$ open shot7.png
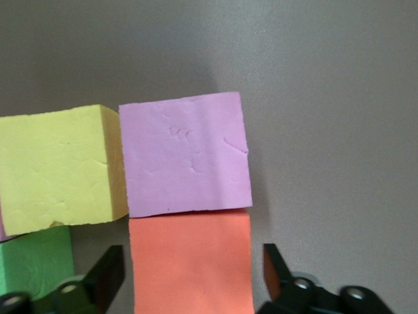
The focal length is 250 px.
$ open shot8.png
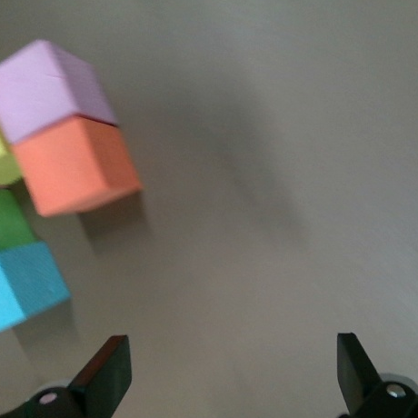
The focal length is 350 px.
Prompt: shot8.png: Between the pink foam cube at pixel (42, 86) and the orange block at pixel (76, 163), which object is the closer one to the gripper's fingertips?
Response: the orange block

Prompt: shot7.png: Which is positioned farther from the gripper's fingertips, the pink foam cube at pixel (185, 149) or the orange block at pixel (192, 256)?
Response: the pink foam cube

